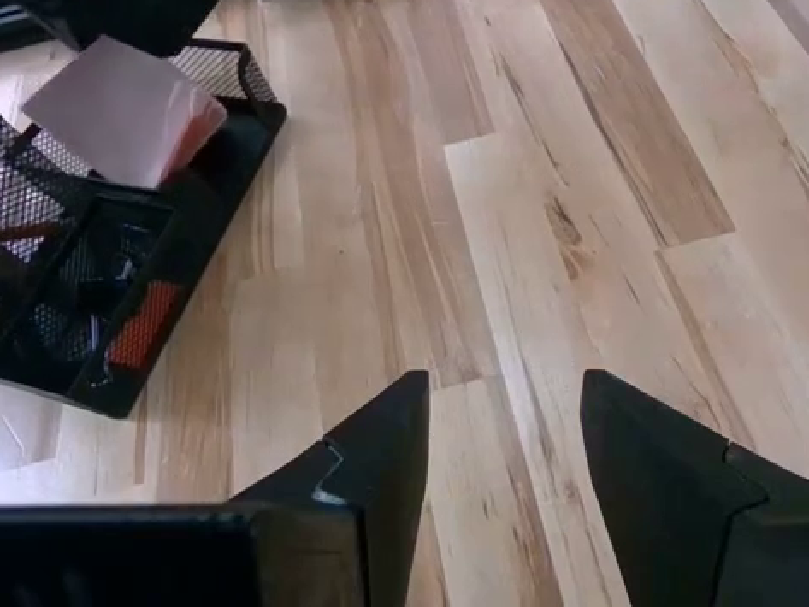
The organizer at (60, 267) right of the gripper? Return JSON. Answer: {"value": false}
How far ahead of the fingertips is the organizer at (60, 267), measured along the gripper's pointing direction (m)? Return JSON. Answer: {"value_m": 0.180}
